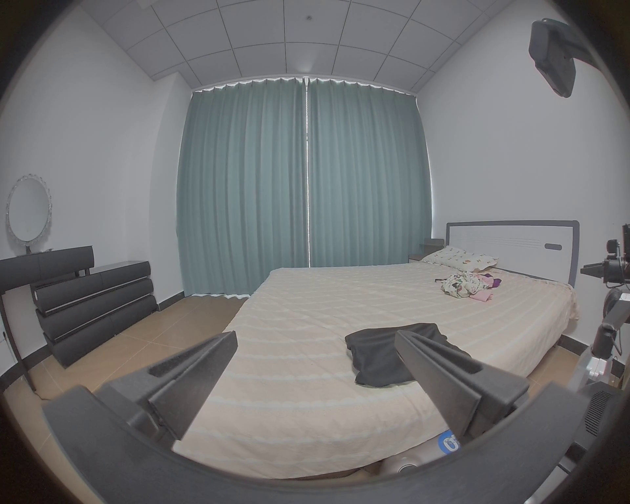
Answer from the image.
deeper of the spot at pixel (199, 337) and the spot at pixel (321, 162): the spot at pixel (321, 162)
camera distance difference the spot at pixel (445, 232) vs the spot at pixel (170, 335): 0.78 m
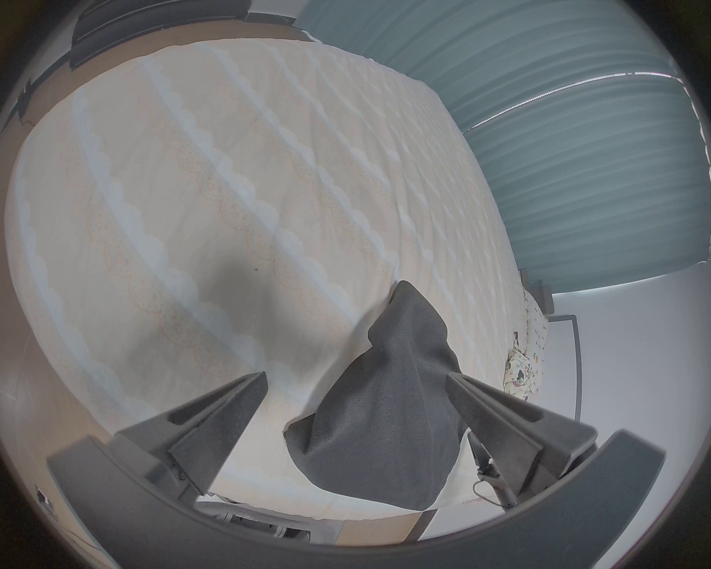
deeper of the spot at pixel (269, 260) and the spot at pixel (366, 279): the spot at pixel (366, 279)
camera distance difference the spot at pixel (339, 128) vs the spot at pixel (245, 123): 0.07 m
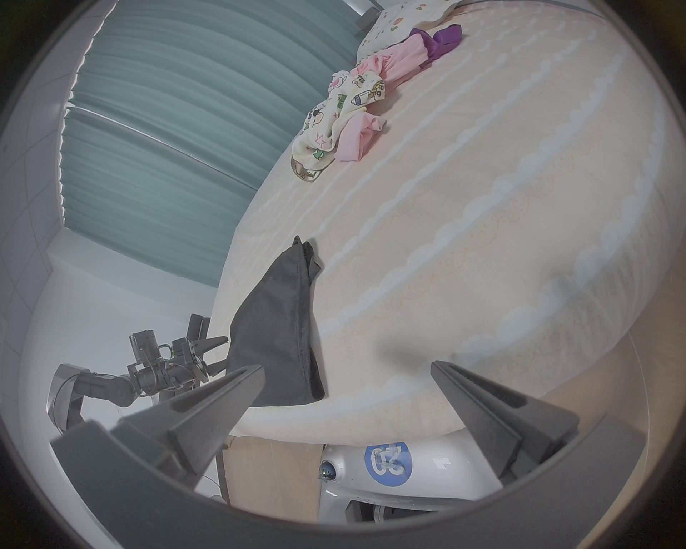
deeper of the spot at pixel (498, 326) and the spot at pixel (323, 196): the spot at pixel (323, 196)
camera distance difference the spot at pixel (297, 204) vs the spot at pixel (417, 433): 0.29 m
